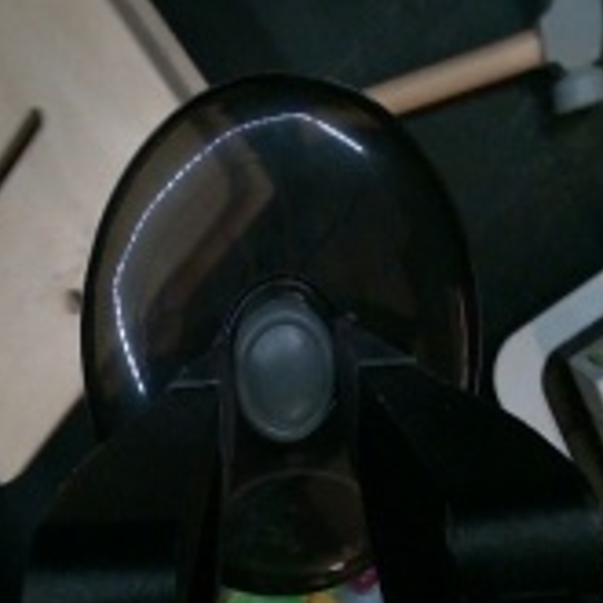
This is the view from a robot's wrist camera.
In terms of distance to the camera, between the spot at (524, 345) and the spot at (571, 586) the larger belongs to the spot at (524, 345).
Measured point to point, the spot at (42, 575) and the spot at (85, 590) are 6 millimetres apart.
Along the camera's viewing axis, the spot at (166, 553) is 71 millimetres out.
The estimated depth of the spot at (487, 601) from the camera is 73 millimetres.
